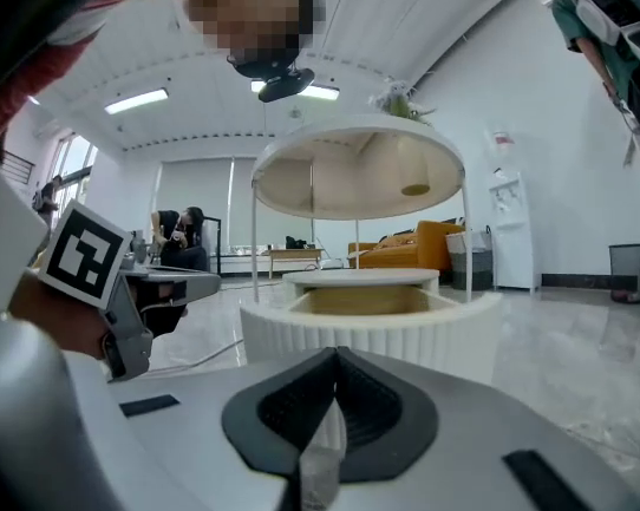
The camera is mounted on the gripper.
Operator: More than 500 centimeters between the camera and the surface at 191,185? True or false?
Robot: false
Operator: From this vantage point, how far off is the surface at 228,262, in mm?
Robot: 3233 millimeters
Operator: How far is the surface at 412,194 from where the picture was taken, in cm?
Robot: 52.9 centimeters
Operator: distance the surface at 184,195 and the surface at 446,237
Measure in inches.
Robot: 177.3 inches
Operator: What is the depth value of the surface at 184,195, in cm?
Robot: 327.2 centimeters
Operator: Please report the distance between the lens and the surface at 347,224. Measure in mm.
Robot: 3709 millimeters
